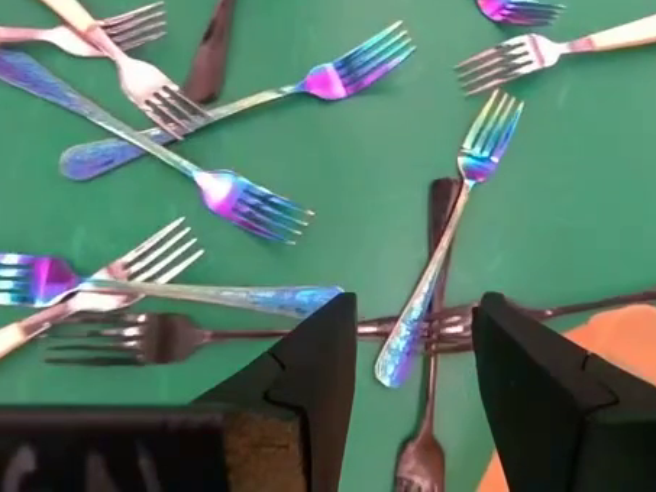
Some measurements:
Operator: Is the black fork seen at (430, 404) left or right of the gripper, and by how much?
1. left: 2.0 cm 2. right: 2.0 cm
Robot: 2
Operator: Is the iridescent fork seen at (445, 232) left or right of the gripper, and by how much?
1. right: 3.1 cm 2. left: 3.1 cm
Robot: 1
Operator: Measured only along the gripper's pointing direction, how far away from the fingertips is the iridescent fork seen at (445, 232)?
1. 15.5 cm 2. 22.7 cm
Robot: 1
